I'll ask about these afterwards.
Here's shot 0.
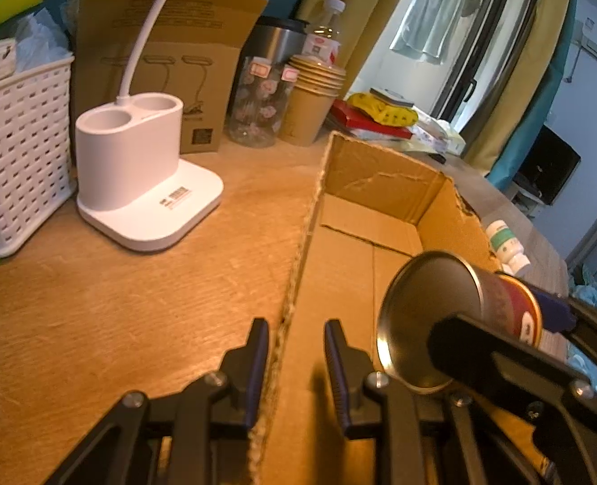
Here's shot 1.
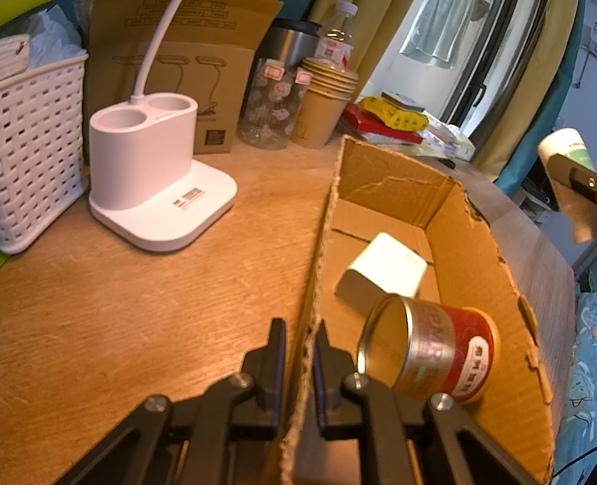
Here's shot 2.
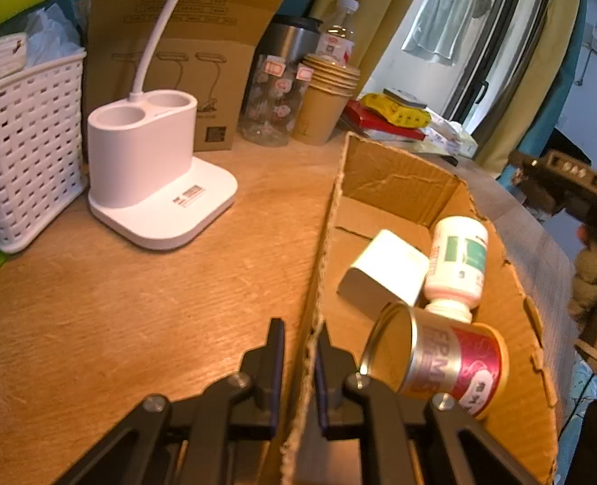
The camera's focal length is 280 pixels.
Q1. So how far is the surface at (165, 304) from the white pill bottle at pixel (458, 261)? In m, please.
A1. 0.176

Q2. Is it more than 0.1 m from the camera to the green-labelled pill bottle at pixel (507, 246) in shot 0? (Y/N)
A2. Y

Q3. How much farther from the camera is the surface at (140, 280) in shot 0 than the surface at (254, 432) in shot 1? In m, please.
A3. 0.082

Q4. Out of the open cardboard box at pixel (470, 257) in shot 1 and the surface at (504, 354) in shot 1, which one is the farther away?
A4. open cardboard box at pixel (470, 257) in shot 1

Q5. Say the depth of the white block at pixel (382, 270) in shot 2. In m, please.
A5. 0.161

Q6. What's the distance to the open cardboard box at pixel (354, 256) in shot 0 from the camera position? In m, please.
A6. 0.212

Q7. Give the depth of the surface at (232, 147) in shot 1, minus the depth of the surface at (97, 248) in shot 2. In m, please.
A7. 0.156

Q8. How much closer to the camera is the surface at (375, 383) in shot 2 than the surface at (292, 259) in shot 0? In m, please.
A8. 0.124

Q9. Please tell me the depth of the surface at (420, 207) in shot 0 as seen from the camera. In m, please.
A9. 0.260

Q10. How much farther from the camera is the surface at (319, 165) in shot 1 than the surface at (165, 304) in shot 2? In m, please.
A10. 0.188

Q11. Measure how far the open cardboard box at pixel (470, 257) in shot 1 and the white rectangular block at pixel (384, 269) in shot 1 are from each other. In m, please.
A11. 0.081

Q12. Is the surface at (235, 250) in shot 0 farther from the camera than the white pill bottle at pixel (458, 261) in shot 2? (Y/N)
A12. Y

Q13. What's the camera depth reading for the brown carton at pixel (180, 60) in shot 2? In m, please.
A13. 0.186

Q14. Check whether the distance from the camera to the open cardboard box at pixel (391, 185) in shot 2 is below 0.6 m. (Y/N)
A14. Y

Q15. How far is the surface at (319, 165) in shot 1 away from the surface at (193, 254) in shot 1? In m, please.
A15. 0.207

